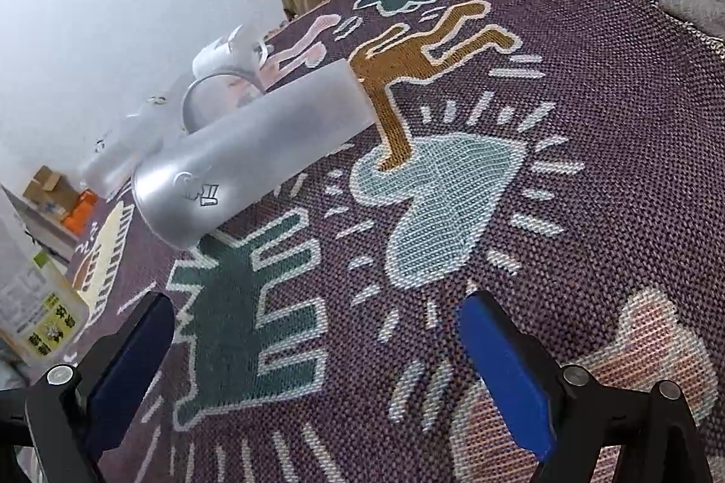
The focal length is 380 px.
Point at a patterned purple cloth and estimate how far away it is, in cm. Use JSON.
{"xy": [568, 154], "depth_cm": 16.7}
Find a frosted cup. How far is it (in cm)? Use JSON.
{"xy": [190, 188], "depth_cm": 25.9}
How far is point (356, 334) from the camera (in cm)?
18.3
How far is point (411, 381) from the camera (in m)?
0.149
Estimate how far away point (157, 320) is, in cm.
10.0
